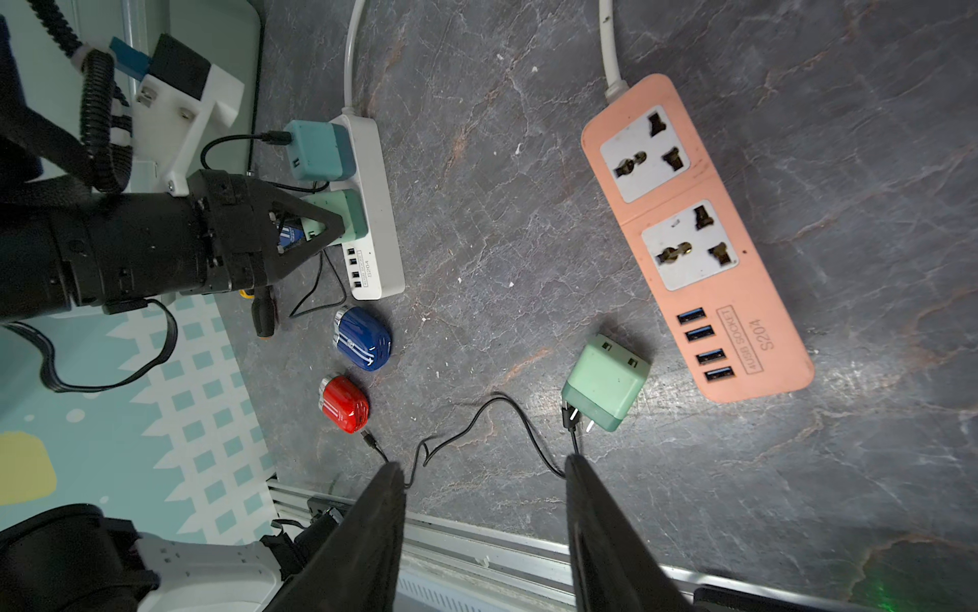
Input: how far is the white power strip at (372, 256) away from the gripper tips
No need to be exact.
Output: Around 27 centimeters to the white power strip at (372, 256).
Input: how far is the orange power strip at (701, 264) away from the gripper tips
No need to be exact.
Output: Around 15 centimeters to the orange power strip at (701, 264).
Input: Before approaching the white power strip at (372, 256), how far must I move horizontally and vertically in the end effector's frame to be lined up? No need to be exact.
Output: The sideways and vertical offset from the gripper's axis to the white power strip at (372, 256) is 11 centimeters to the left and 3 centimeters down.
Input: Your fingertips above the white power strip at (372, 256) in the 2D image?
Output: No.
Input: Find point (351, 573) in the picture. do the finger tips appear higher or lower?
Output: In the picture, the finger tips appear higher than point (351, 573).
